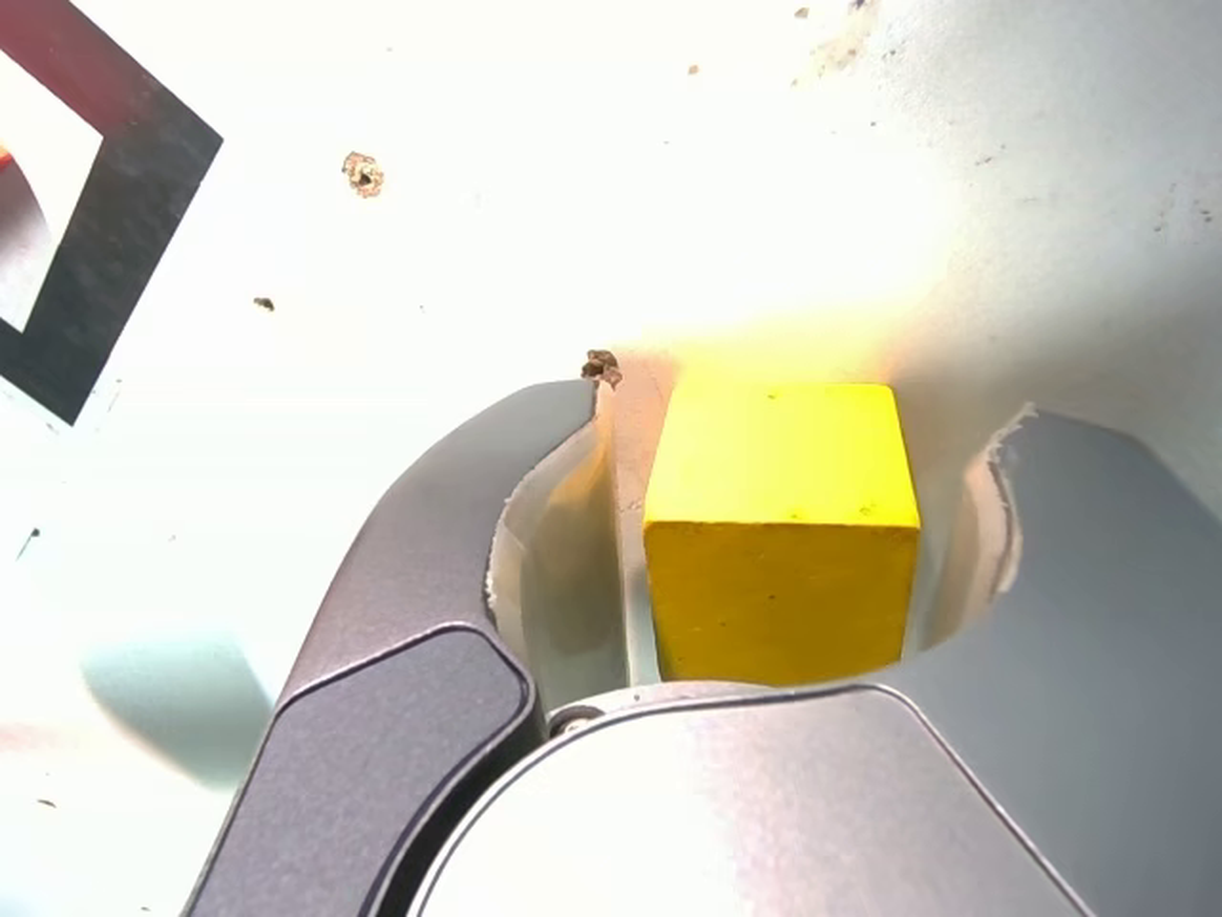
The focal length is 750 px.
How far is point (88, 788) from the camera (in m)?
0.315
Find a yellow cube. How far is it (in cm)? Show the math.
Position in the image: (778, 526)
Opposite edges: (642, 520), (918, 536)
Size in pixels = √((918 − 642)² + (536 − 520)²) = 276 px
Actual size ≈ 3.8 cm
Distance from the camera = focal length × actual size / size in pixels = 750 × 3.8 / 276 = 10.3 cm
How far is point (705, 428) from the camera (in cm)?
12.2
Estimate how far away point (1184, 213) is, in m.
0.106
